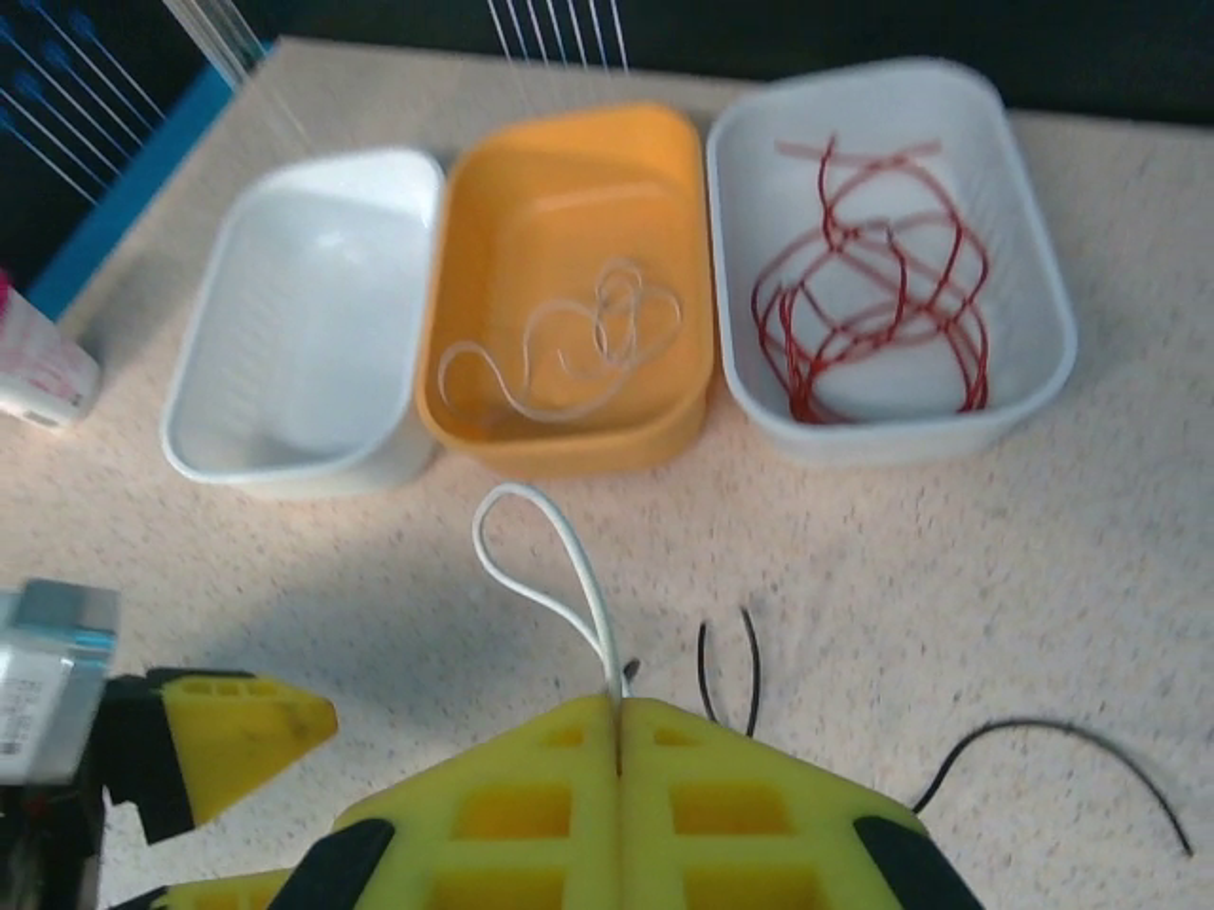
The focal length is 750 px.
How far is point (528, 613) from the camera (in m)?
0.409
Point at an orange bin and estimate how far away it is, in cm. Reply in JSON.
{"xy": [571, 194], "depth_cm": 52.2}
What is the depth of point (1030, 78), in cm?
47.0
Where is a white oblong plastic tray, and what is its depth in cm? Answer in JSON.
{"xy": [879, 109], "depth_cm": 45.7}
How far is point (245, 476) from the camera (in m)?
0.412
